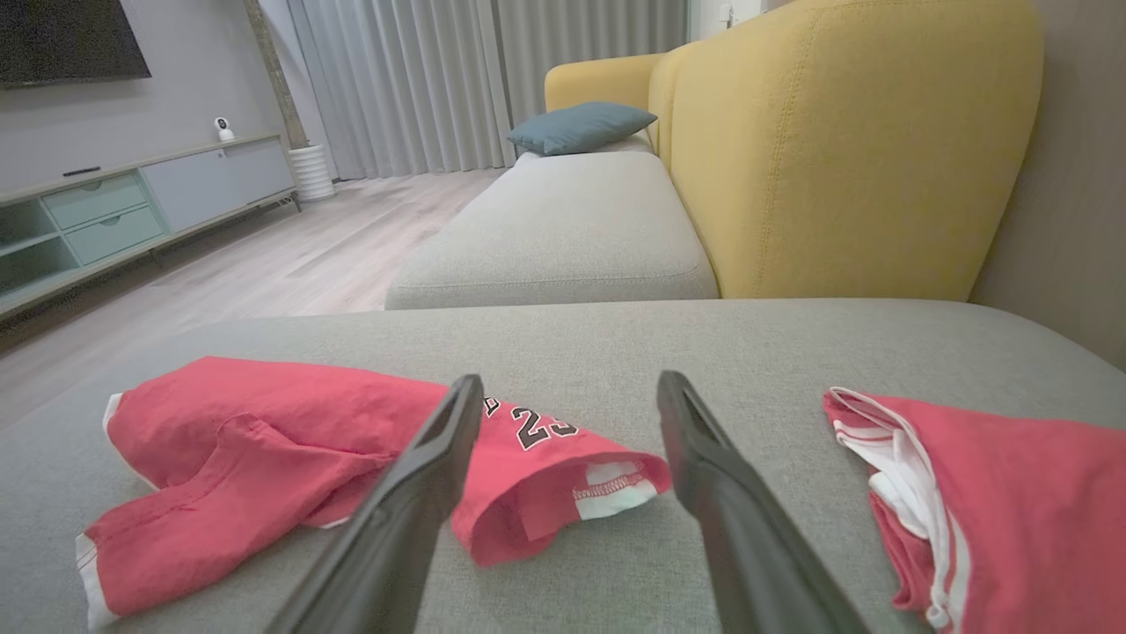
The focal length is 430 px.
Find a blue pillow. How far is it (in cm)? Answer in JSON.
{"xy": [573, 130], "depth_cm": 160.7}
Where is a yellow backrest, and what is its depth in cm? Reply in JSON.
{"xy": [854, 104], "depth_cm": 45.7}
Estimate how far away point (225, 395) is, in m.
0.28
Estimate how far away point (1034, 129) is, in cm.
45.8
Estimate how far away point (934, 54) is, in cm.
42.4
